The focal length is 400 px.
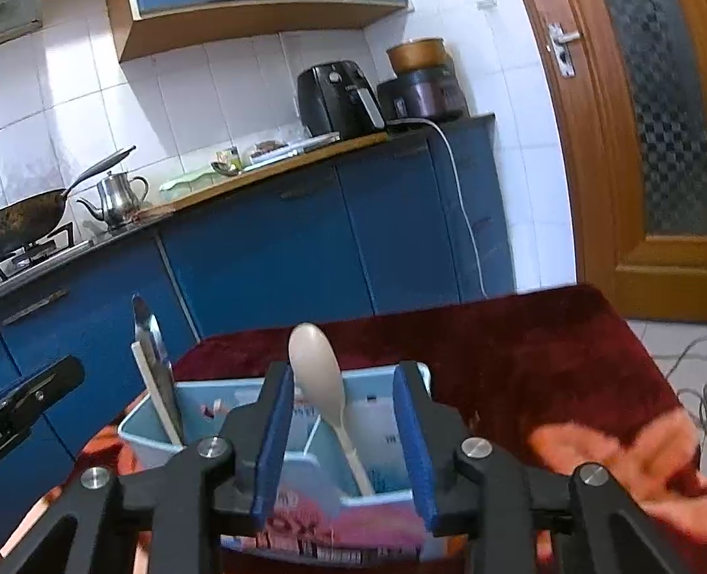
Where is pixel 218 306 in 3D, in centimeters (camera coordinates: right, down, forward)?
(-28.6, 4.2, 81.4)

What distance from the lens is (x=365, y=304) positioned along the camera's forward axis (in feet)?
3.55

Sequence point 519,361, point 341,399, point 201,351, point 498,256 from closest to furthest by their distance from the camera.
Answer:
1. point 341,399
2. point 519,361
3. point 201,351
4. point 498,256

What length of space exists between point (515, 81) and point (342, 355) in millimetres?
1284

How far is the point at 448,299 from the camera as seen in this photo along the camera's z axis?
1.33m

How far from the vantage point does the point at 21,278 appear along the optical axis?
540 mm

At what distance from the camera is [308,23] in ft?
4.27

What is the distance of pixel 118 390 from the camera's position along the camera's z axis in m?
0.69

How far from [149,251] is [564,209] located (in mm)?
1362

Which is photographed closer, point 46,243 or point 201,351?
point 201,351

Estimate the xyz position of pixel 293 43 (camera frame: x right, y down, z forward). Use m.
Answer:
(-0.234, -0.968, 1.365)

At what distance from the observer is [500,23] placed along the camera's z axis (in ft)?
3.74

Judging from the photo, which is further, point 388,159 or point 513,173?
point 513,173

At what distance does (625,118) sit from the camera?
3.104ft

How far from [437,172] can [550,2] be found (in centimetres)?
70.7

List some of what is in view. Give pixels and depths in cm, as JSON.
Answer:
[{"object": "spoon", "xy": [320, 373], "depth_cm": 21.6}, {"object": "blue box", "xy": [209, 399], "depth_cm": 25.3}]

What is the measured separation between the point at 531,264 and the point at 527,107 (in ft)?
2.08

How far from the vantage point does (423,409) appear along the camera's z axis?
9.6 centimetres
